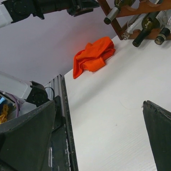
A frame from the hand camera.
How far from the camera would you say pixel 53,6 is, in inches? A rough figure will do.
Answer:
Close to 19 inches.
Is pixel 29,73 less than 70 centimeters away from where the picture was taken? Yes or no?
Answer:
no
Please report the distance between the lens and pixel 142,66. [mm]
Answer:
Somewhere near 511 millimeters.
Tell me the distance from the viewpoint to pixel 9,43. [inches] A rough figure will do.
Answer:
Its depth is about 31 inches.
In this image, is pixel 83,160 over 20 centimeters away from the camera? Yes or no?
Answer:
yes
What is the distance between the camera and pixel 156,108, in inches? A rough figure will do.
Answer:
Maybe 4 inches.
